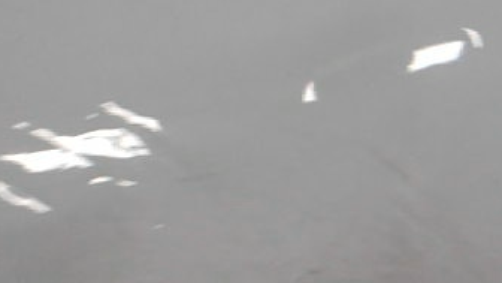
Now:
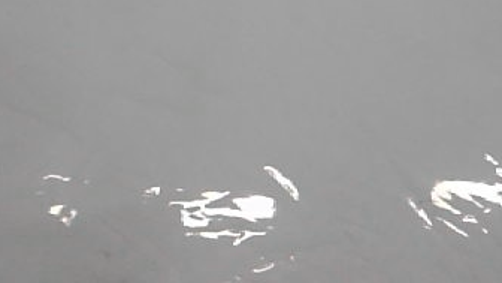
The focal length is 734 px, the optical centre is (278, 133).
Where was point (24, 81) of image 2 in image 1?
out of view
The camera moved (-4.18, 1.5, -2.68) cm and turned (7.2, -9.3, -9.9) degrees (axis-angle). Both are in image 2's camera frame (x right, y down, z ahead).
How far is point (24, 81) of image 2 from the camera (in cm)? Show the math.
In image 1: out of view, so can't triangulate
Depth by eye ≈ 21.0 cm
